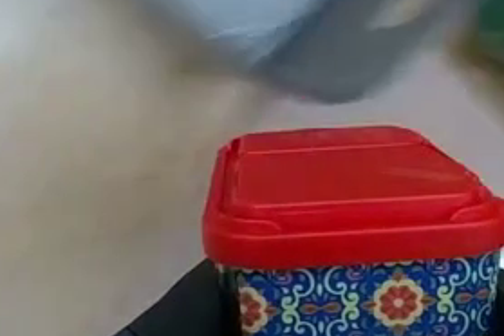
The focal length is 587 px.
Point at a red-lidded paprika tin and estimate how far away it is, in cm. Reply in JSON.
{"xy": [358, 307], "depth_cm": 8.5}
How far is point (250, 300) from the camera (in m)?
0.085
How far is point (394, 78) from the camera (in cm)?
23.1
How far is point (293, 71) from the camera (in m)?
0.214
